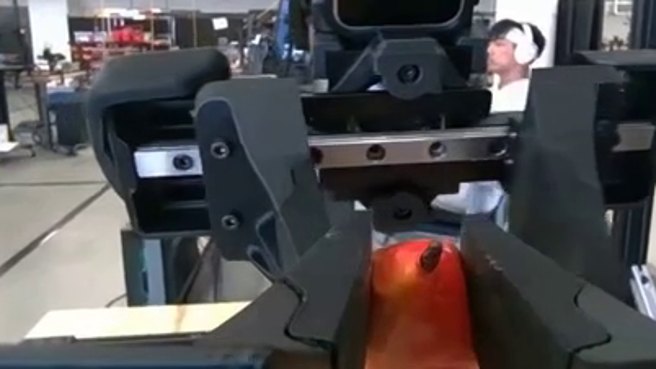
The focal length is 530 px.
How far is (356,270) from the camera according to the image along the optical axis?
0.080 metres

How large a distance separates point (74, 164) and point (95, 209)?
1.429 metres

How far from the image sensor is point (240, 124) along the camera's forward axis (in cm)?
14.2

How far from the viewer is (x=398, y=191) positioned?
0.605 feet

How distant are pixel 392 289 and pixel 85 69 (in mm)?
5945

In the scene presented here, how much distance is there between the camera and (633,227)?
0.613 m

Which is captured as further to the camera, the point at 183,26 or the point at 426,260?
the point at 183,26

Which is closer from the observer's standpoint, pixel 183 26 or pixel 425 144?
pixel 425 144

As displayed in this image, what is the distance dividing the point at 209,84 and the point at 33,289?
10.279ft

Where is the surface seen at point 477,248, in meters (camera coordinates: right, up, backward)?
(0.026, -0.011, -0.090)

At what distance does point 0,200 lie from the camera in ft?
14.025

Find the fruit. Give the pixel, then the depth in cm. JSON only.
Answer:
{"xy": [415, 322], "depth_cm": 9.4}

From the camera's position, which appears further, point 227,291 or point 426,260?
point 227,291

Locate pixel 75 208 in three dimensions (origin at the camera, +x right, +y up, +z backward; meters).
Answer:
(-1.861, -0.169, -4.062)

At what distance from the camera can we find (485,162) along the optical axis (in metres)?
0.179

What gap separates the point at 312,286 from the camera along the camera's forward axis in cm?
7.4

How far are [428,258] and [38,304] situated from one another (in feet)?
10.005

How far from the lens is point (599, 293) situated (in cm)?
7.0
